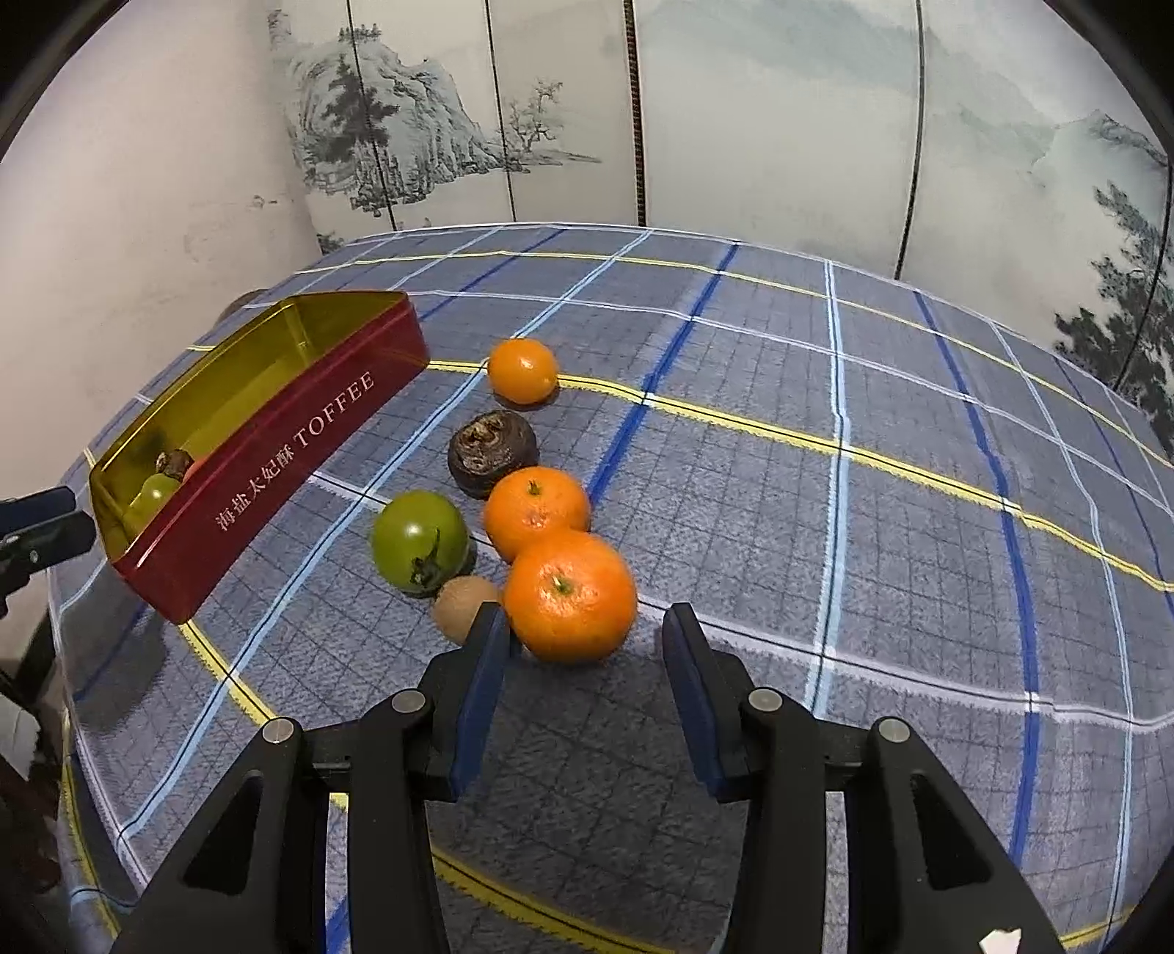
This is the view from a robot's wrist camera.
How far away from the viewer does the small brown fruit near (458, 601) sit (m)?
~0.13 m.
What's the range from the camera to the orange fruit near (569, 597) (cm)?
~12 cm.
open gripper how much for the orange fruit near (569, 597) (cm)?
~4 cm.
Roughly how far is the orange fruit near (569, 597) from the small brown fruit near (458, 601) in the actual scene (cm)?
~4 cm.
